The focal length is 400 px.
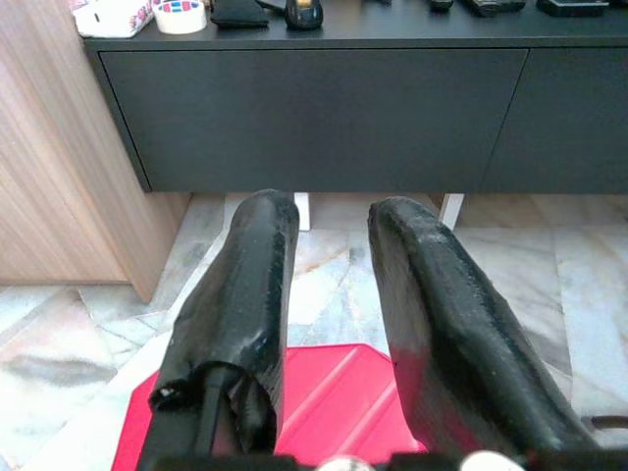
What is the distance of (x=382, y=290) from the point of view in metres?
0.094

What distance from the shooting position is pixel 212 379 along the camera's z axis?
6.4 cm

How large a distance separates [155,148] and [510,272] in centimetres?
89.4

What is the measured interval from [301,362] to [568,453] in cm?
34.6

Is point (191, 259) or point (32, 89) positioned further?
point (191, 259)

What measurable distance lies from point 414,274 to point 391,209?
2.3 centimetres

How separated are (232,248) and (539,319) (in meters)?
1.010

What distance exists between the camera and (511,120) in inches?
30.53

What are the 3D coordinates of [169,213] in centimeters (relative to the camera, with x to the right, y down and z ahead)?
(-38.7, -4.3, 106.5)

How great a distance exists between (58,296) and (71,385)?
25.9 cm

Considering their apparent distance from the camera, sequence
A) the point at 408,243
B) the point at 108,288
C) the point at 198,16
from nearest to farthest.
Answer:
1. the point at 408,243
2. the point at 198,16
3. the point at 108,288

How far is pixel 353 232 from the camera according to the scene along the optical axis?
44.22 inches

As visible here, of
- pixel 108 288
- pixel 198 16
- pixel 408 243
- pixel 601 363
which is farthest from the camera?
pixel 108 288

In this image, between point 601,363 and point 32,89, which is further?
point 601,363

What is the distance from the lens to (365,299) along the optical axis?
0.960 m

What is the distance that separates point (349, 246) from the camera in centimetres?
108.4

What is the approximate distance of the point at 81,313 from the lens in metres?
0.950

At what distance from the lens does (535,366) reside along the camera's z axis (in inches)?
2.53

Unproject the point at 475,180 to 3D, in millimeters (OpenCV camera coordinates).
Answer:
(357, -109, 876)

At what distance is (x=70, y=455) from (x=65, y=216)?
447mm

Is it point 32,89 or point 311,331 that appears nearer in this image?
point 32,89

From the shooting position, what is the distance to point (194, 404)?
0.065 m

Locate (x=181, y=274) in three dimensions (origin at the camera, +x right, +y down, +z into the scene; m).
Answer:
(-0.344, 0.116, 1.032)
